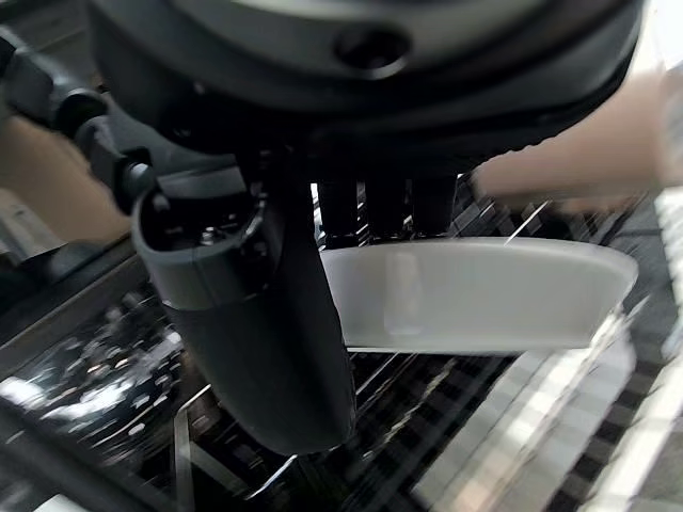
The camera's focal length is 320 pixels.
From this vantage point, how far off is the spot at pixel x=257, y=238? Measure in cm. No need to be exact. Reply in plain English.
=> I'd estimate 5 centimeters.
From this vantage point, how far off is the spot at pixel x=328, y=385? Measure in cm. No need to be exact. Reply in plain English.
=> I'd estimate 8 centimeters.
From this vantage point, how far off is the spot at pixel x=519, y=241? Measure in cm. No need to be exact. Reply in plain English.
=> I'd estimate 10 centimeters.
